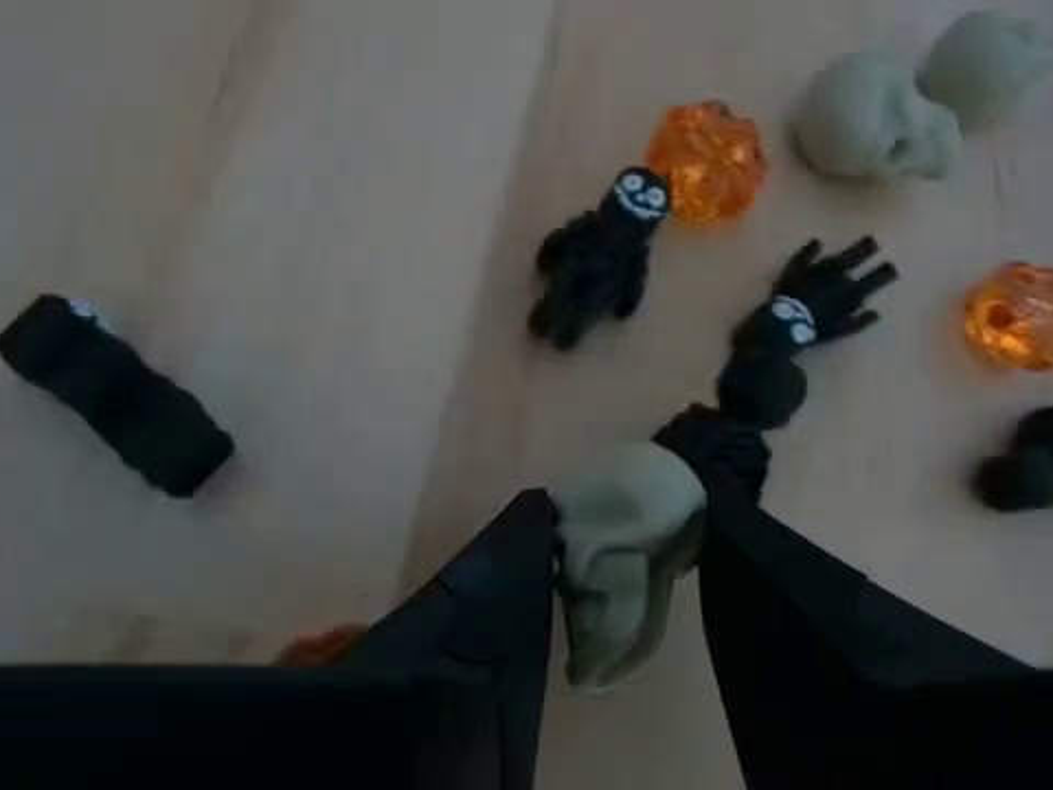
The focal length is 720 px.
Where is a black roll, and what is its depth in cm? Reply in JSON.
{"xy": [119, 396], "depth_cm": 9.6}
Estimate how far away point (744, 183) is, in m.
0.135
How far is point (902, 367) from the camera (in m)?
0.141
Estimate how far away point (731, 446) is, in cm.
11.3
